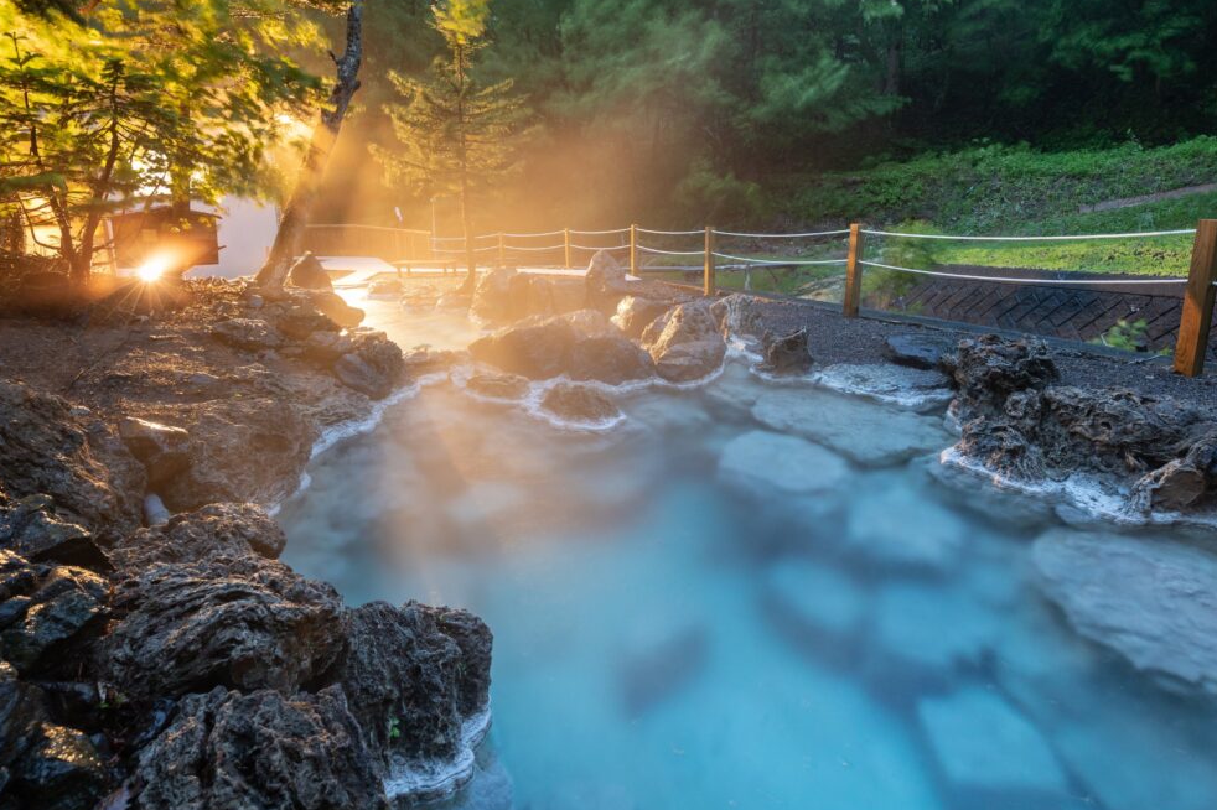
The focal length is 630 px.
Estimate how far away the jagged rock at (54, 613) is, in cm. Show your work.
Edges: (95, 574), (18, 670)
Actual span ≈ 34.4 cm
Apparent span = √((95 - 18)² + (670 - 574)²) = 123 px
Distance from the camera = focal length · actual span / apparent span = 630 · 34.4 / 123 = 176.2 cm
